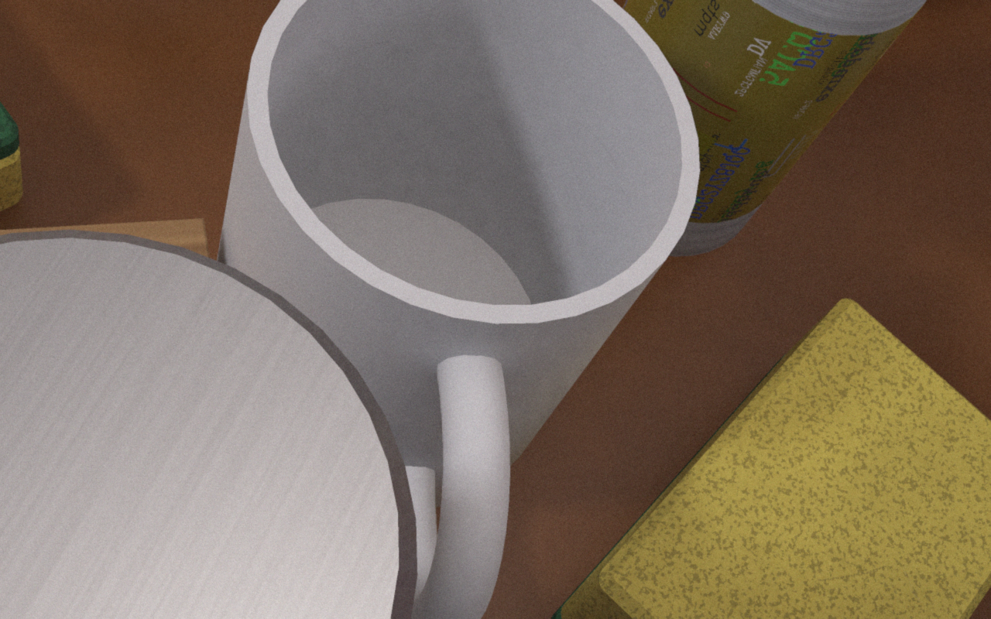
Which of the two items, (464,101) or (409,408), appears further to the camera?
(464,101)

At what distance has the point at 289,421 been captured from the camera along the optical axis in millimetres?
118

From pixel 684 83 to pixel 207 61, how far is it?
108 mm

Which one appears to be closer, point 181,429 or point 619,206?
point 181,429

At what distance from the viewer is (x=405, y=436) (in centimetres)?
23.4

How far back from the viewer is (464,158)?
279mm

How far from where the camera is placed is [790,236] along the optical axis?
1.066 feet

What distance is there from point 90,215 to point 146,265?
168 millimetres

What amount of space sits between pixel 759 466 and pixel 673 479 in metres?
0.03

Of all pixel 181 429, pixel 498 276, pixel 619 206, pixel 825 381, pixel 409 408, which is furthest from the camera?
pixel 498 276

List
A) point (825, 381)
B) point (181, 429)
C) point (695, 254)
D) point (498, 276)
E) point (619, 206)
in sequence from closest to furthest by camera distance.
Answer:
point (181, 429) → point (619, 206) → point (825, 381) → point (498, 276) → point (695, 254)

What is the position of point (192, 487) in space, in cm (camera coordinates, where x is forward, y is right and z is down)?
(11.3, -2.5, 1.5)

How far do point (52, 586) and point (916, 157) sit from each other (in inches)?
11.20

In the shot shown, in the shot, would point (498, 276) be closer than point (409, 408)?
No

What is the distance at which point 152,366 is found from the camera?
0.12 metres

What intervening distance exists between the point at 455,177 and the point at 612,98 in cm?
5.3

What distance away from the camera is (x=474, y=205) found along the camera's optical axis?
0.29 metres

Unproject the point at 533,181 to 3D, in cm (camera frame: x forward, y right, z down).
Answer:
(27.3, 0.8, -2.5)

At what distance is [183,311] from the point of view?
0.394 feet

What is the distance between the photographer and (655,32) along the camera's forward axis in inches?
10.51

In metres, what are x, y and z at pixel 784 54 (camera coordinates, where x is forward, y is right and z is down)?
(0.250, 0.052, -0.046)

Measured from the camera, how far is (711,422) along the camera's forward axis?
29.6 centimetres

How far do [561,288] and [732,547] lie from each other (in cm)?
6.3
